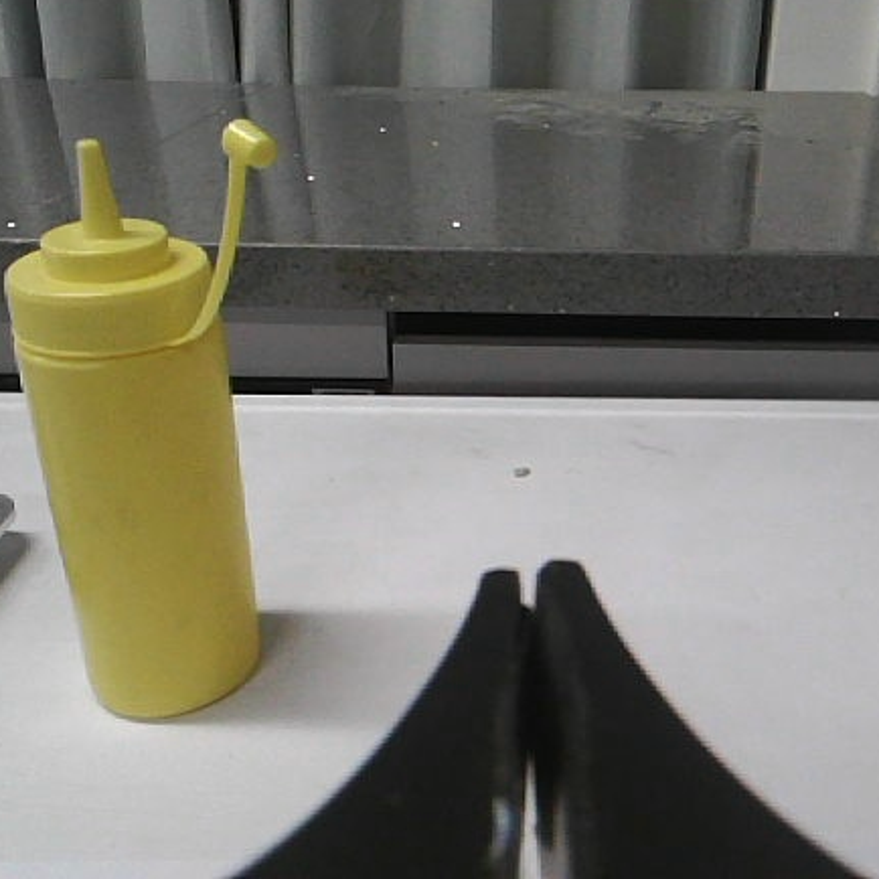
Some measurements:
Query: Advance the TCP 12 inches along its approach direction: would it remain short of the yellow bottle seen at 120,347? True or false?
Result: False.
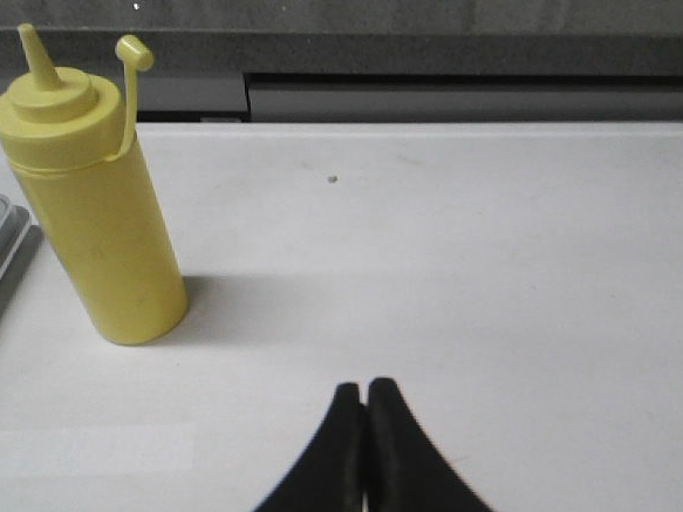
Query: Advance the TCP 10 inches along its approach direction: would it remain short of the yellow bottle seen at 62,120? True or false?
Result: False.
